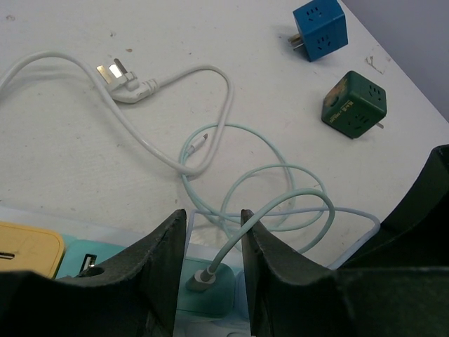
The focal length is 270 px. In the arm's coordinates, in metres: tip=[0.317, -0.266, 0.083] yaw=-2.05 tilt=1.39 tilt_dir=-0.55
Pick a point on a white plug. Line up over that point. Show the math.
White plug: at (123, 87)
Spot straight below the gripper: (182, 252)
Error right in the picture ≈ -0.070 m
Error up in the picture ≈ 0.136 m
Picture right, in the arm's axes = (cos(yaw), sin(yaw)) = (cos(-2.05), sin(-2.05)) = (-0.461, -0.887)
Picture up, in the arm's axes = (-sin(yaw), cos(yaw)) = (0.887, -0.461)
Move = error right · picture right + error up · picture up = -0.070 · (-0.461, -0.887) + 0.136 · (0.887, -0.461) = (0.153, -0.001) m
Goal = tip + move = (0.317, -0.266) + (0.153, -0.001) = (0.470, -0.267) m
Distance to move = √(0.153² + (-0.001)²) = 0.153 m
Lined up before moving (within 0.02 m)? 0.153 ≥ 0.02, so no
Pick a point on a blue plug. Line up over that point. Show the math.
Blue plug: at (320, 19)
Spot straight below the gripper: (182, 252)
Error right in the picture ≈ 0.157 m
Error up in the picture ≈ 0.320 m
Picture right, in the arm's axes = (cos(yaw), sin(yaw)) = (cos(-2.05), sin(-2.05)) = (-0.461, -0.887)
Picture up, in the arm's axes = (-sin(yaw), cos(yaw)) = (0.887, -0.461)
Move = error right · picture right + error up · picture up = 0.157 · (-0.461, -0.887) + 0.320 · (0.887, -0.461) = (0.211, -0.287) m
Goal = tip + move = (0.317, -0.266) + (0.211, -0.287) = (0.528, -0.553) m
Distance to move = √(0.211² + (-0.287)²) = 0.356 m
Lined up before moving (within 0.02 m)? 0.356 ≥ 0.02, so no
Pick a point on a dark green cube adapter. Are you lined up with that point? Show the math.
Dark green cube adapter: at (354, 107)
Spot straight below the gripper: (182, 252)
Error right in the picture ≈ 0.188 m
Error up in the picture ≈ 0.179 m
Picture right, in the arm's axes = (cos(yaw), sin(yaw)) = (cos(-2.05), sin(-2.05)) = (-0.461, -0.887)
Picture up, in the arm's axes = (-sin(yaw), cos(yaw)) = (0.887, -0.461)
Move = error right · picture right + error up · picture up = 0.188 · (-0.461, -0.887) + 0.179 · (0.887, -0.461) = (0.072, -0.249) m
Goal = tip + move = (0.317, -0.266) + (0.072, -0.249) = (0.389, -0.515) m
Distance to move = √(0.072² + (-0.249)²) = 0.259 m
Lined up (within 0.02 m)? 0.259 ≥ 0.02, so no
